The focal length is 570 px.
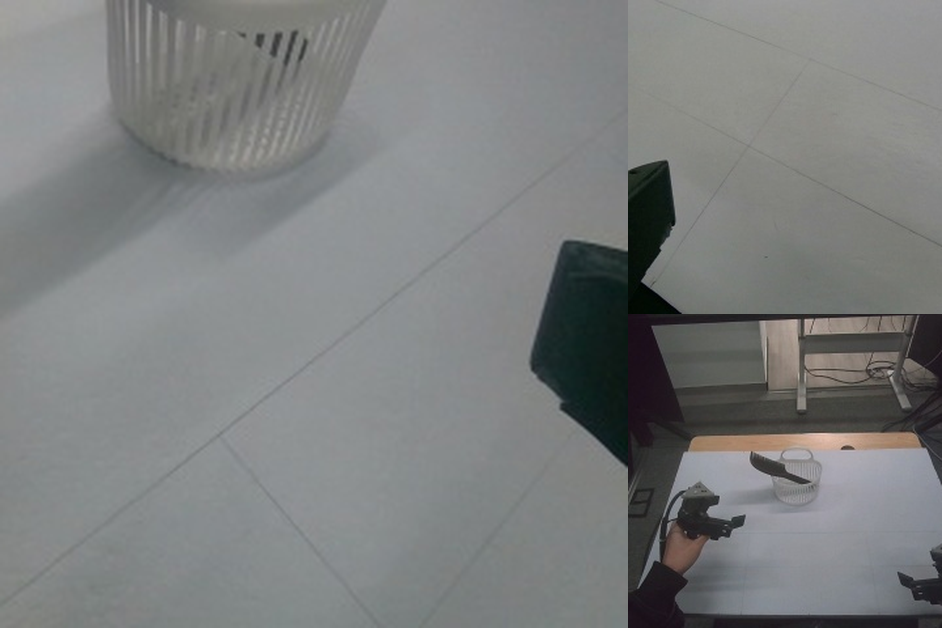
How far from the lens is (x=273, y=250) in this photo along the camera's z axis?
10.35 inches

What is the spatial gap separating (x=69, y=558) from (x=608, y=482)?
0.211 metres

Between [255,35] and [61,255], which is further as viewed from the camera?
[61,255]

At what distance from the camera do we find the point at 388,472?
22.3 centimetres

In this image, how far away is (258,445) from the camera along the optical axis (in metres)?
0.212

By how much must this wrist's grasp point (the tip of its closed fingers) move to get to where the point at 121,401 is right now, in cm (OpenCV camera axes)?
(-5.9, 3.7, 9.7)

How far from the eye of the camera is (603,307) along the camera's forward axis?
82mm

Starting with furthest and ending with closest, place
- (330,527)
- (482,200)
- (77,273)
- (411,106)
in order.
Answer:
(411,106) → (482,200) → (77,273) → (330,527)

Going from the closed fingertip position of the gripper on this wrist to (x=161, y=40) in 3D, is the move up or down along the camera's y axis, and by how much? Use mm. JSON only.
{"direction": "up", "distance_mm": 104}

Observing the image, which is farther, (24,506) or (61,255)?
(61,255)

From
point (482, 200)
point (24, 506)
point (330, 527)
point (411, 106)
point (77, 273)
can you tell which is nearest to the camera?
point (24, 506)

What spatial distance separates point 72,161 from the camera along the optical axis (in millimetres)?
255

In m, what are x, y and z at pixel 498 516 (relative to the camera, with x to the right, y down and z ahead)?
(0.068, 0.077, 0.228)

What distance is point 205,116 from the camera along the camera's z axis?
24.1 cm

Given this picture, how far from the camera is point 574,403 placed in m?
0.088

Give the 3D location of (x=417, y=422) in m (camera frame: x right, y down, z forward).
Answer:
(0.040, 0.044, 0.238)

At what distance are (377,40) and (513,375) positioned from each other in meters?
0.235

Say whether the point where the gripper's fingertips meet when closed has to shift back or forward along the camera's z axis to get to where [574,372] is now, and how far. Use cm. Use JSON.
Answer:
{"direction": "back", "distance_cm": 2.0}

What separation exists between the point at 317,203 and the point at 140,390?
0.133 metres

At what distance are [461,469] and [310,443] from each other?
0.061 m

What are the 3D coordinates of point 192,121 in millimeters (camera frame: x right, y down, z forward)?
(-53, -84, 244)

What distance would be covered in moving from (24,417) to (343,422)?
4.75 inches

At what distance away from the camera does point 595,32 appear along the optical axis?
1.481 ft

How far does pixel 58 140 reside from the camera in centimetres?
25.9

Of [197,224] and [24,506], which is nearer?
[24,506]

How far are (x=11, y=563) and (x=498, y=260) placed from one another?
9.93 inches

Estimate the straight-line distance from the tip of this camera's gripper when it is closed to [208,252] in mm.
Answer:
150
